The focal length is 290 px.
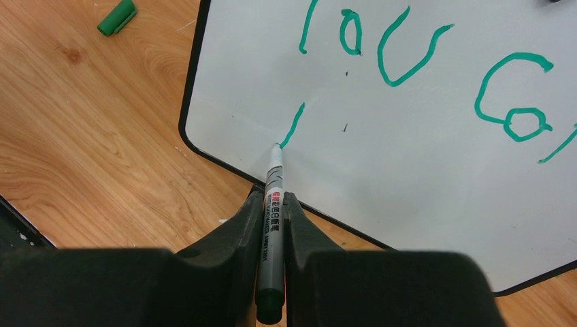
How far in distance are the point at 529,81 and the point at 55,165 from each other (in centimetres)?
32.6

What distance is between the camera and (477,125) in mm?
162

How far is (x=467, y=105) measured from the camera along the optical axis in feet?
0.515

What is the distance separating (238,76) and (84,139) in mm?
158

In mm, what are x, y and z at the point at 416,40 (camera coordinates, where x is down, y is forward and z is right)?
(-61, 145, 65)

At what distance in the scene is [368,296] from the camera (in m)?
0.031

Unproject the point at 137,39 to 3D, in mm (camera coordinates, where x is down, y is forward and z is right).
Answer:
(-116, 275, -140)

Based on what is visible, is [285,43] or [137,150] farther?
[137,150]

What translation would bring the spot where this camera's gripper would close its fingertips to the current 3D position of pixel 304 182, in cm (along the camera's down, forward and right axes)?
(-0.4, 7.5, 2.0)

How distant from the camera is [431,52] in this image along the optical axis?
0.146 meters

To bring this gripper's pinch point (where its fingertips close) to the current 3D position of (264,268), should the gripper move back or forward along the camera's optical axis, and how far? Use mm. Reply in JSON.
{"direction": "back", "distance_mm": 50}

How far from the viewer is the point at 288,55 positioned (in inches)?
6.57

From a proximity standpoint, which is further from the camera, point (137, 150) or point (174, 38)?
point (174, 38)

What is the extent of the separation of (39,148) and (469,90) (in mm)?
312

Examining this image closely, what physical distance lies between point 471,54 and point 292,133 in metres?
0.109

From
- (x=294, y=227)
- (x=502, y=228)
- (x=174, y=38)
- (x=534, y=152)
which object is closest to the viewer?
(x=294, y=227)

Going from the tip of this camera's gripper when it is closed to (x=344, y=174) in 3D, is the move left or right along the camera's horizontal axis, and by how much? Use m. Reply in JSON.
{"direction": "right", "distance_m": 0.048}

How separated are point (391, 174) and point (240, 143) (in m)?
0.109

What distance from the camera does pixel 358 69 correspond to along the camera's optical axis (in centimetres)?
16.1

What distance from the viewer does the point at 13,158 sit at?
0.765ft

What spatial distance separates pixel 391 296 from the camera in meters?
0.031

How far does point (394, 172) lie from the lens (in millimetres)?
196

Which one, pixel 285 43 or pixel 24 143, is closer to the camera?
pixel 285 43

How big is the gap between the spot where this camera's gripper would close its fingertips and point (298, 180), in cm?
7.7

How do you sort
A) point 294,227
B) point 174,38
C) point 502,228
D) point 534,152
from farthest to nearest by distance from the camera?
1. point 174,38
2. point 502,228
3. point 534,152
4. point 294,227

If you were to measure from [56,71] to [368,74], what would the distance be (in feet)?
0.876

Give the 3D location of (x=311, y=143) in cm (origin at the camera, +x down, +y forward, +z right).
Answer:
(-1.3, 20.0, 1.8)
